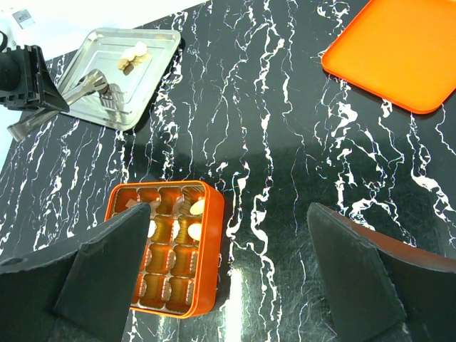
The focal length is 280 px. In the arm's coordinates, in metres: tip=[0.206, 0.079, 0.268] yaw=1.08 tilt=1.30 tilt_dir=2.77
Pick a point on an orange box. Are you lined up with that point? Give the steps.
Orange box: pixel (176, 286)
Spot straight below the gripper: (307, 258)
Error right in the image ≈ -0.186 m
Error up in the image ≈ -0.032 m
Image right, in the arm's axes = (cos(yaw), sin(yaw)) = (cos(1.08), sin(1.08)) = (0.471, 0.882)
Image up, in the arm's axes = (-sin(yaw), cos(yaw)) = (-0.882, 0.471)
Move = error right * image right + error up * image up = -0.186 * (0.471, 0.882) + (-0.032) * (-0.882, 0.471) = (-0.059, -0.179) m
New position = tip + move = (0.206, 0.079) + (-0.059, -0.179) = (0.147, -0.100) m
Distance to move = sqrt((-0.059)^2 + (-0.179)^2) = 0.188 m
Lined up (within 0.02 m)? 0.188 >= 0.02, so no
